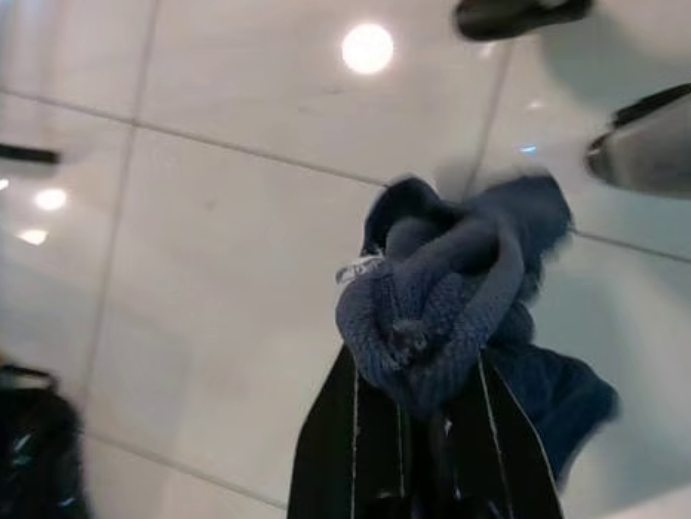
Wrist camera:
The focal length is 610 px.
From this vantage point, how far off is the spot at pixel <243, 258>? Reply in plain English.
Relative to the camera, the spot at pixel <243, 258> sits at a depth of 0.872 m.
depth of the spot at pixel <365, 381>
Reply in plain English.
Measured from the camera, the spot at pixel <365, 381> is 0.081 m away.
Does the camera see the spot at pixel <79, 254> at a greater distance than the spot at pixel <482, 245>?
yes
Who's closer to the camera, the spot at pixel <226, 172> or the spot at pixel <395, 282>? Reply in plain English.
Of the spot at pixel <226, 172> and the spot at pixel <395, 282>, the camera is closer to the spot at pixel <395, 282>.
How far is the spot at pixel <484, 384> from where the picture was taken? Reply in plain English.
Looking through the camera, the spot at pixel <484, 384> is about 0.079 m away.
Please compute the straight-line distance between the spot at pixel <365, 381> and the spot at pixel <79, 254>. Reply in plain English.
In the real scene, the spot at pixel <365, 381> and the spot at pixel <79, 254> are separated by 0.917 m, point to point.
